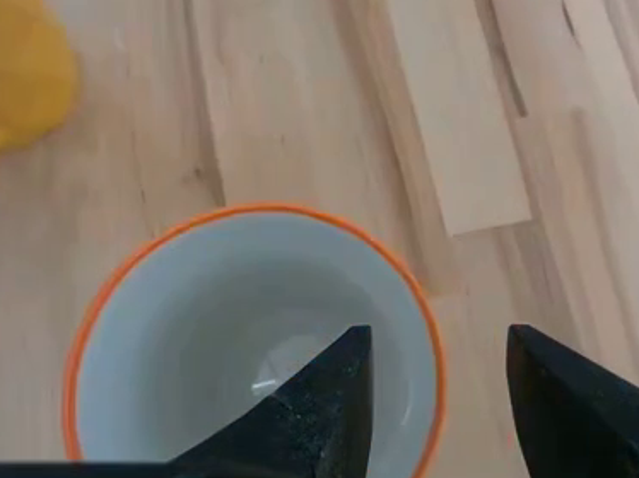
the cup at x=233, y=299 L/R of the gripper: left
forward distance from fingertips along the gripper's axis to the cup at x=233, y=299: 0.037 m
